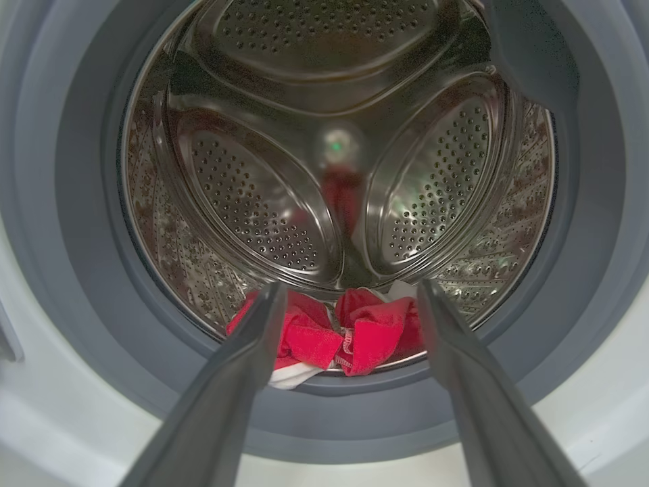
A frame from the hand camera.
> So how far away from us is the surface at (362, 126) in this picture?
45 cm
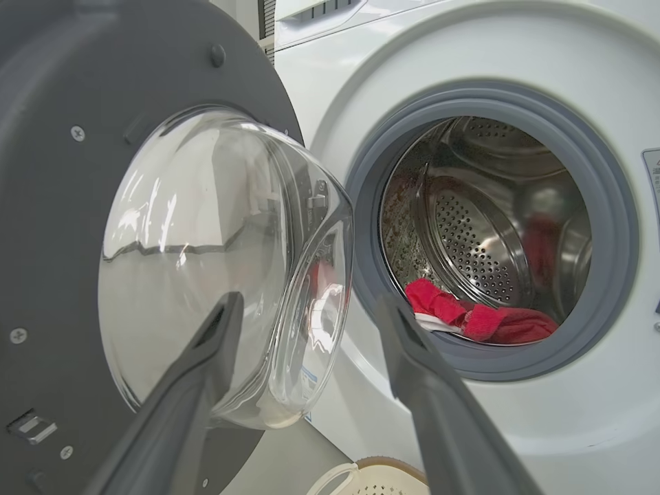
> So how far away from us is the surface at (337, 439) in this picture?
61 cm
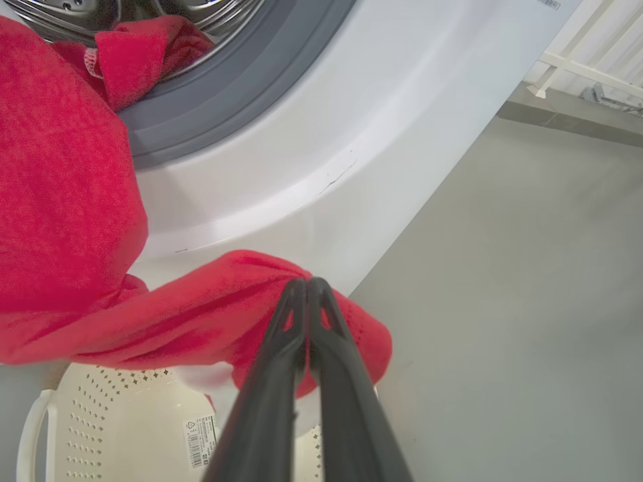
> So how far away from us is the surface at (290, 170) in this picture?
24 cm
